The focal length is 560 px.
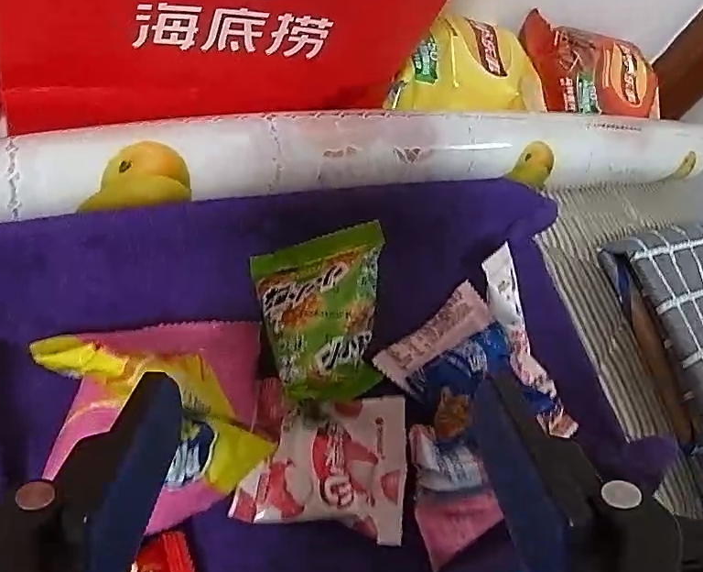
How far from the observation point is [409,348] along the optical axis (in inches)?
11.41

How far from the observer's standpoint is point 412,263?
32.0 centimetres

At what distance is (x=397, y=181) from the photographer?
30.5 centimetres

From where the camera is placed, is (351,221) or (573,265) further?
(573,265)

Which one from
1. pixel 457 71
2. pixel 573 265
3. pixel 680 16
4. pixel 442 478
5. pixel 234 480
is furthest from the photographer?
pixel 680 16

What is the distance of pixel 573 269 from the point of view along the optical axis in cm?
39.7

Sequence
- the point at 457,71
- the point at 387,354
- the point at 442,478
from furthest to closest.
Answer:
the point at 457,71, the point at 387,354, the point at 442,478

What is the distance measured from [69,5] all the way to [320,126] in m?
0.14

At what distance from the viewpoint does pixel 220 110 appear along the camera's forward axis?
11.27 inches

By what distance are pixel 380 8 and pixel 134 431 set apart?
0.777ft

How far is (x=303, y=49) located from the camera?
265 millimetres

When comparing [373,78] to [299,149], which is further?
[373,78]

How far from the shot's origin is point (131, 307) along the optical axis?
0.25 metres

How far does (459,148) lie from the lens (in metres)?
0.32

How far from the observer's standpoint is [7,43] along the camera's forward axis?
0.20m

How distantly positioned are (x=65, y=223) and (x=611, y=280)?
37.9cm

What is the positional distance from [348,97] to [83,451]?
268 mm

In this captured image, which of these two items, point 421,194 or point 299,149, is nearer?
point 299,149

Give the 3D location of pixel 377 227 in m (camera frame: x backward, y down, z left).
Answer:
(-0.255, -0.026, -0.012)

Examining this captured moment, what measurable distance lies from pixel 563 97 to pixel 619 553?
0.45 meters

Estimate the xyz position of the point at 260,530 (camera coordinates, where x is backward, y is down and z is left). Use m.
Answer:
(-0.225, 0.106, 0.038)

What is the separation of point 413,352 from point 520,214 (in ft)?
0.38

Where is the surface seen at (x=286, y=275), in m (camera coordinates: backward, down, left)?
(-0.269, -0.005, 0.031)
